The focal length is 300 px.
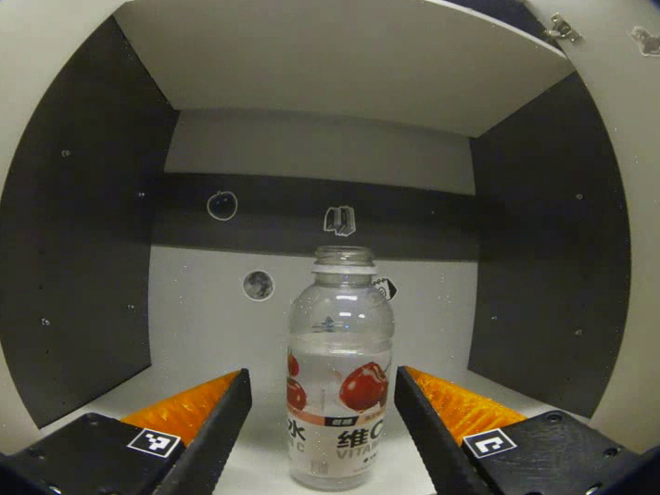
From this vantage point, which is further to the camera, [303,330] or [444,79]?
[444,79]

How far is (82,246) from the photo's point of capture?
200mm

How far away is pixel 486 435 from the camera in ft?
0.23

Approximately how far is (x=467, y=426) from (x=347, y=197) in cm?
34.0

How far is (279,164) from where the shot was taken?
0.38 metres

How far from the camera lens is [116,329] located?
257mm

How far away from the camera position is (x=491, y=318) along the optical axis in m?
0.36

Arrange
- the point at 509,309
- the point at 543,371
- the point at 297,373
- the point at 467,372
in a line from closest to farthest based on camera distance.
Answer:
the point at 297,373
the point at 543,371
the point at 509,309
the point at 467,372

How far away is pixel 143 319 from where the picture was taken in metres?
0.33

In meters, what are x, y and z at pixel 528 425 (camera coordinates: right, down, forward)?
(0.069, 0.071, 0.067)

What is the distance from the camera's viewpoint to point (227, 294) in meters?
0.36

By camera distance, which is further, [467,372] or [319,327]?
[467,372]

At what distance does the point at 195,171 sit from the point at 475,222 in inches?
16.41

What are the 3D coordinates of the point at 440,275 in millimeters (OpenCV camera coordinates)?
(158, 46, 400)

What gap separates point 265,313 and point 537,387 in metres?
0.36

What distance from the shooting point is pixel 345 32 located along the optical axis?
221mm

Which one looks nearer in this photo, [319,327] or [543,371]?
[319,327]

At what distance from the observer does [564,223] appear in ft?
0.80

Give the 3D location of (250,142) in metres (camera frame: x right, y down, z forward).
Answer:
(-0.109, -0.165, 0.375)

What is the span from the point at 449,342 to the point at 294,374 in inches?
13.23

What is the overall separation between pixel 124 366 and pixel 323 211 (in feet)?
1.11

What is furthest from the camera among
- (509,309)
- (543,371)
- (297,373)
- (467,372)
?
(467,372)

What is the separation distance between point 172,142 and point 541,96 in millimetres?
505
